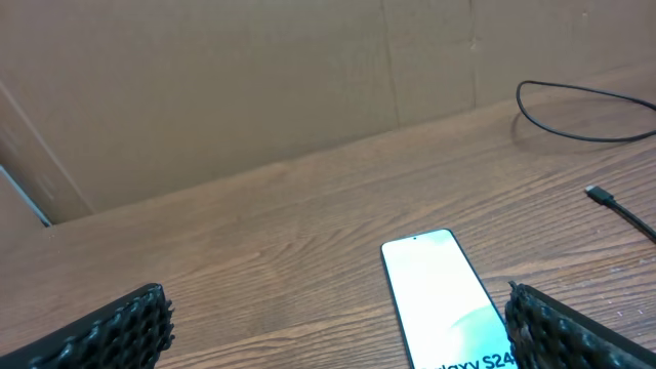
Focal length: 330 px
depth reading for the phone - 25.9 centimeters.
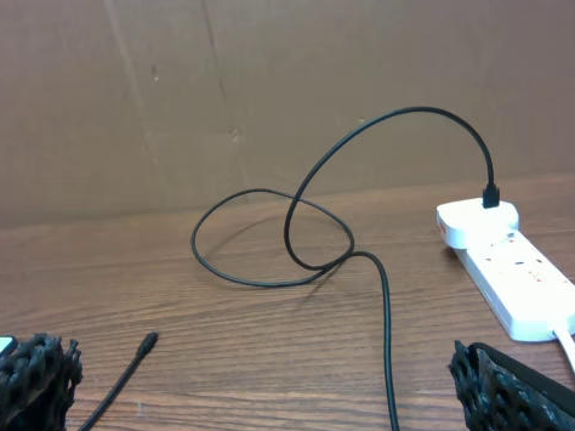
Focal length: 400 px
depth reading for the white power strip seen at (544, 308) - 30.2 centimeters.
